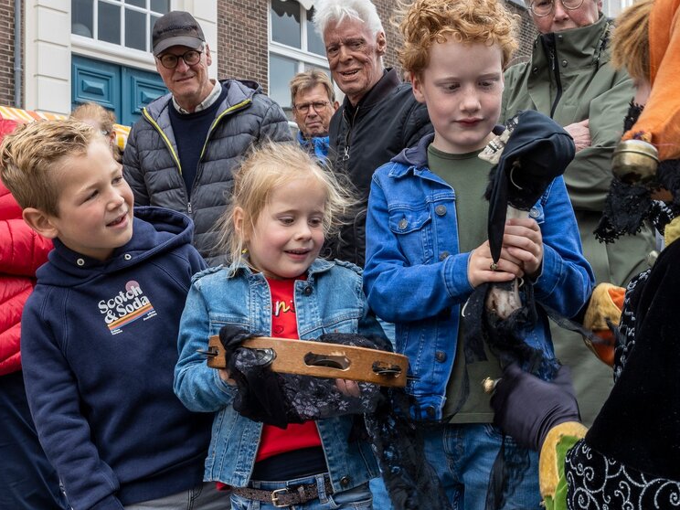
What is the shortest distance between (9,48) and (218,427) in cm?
785

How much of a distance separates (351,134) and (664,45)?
2.25 m

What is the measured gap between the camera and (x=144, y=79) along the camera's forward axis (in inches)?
421

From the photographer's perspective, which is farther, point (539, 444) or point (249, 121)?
point (249, 121)

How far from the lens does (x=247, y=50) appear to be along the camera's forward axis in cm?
1162

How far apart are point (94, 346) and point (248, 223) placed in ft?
1.68

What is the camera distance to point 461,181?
236cm

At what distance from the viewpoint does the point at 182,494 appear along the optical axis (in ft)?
7.98

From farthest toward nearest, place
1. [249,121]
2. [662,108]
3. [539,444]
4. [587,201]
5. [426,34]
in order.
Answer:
[249,121] → [587,201] → [426,34] → [539,444] → [662,108]

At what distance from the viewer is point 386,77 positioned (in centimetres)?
379

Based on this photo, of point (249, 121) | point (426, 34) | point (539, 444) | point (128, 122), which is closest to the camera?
point (539, 444)

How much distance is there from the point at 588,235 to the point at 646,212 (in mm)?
1415

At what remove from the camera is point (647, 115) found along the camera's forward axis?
1.38 m

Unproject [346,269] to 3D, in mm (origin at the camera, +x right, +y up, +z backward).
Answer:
(18, -37, -2459)

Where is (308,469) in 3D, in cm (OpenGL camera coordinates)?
(-8, -51, -228)

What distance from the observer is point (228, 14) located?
11.4 meters

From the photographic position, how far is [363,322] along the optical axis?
2413mm

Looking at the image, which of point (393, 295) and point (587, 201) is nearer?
point (393, 295)

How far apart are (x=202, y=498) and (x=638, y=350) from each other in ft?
4.26

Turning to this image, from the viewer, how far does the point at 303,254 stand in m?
2.36

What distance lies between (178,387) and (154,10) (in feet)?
30.4

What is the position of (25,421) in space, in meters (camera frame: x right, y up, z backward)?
(-0.98, -0.52, -2.98)

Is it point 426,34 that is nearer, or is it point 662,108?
point 662,108
